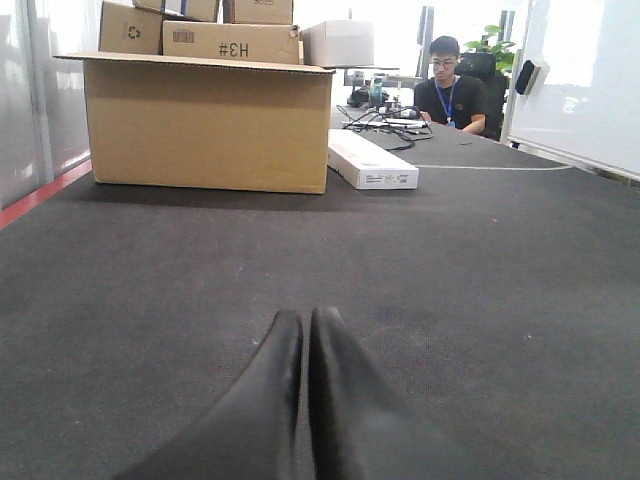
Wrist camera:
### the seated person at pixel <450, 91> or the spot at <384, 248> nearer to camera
spot at <384, 248>

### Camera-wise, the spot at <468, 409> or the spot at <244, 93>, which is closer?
spot at <468, 409>

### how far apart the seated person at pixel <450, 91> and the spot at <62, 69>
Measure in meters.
2.543

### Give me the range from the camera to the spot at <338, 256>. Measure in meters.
0.686

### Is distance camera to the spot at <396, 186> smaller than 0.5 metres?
No.

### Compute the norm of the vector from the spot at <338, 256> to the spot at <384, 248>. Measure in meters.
0.081

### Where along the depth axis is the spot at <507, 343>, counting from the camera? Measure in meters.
0.490

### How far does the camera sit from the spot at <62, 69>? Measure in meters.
1.102

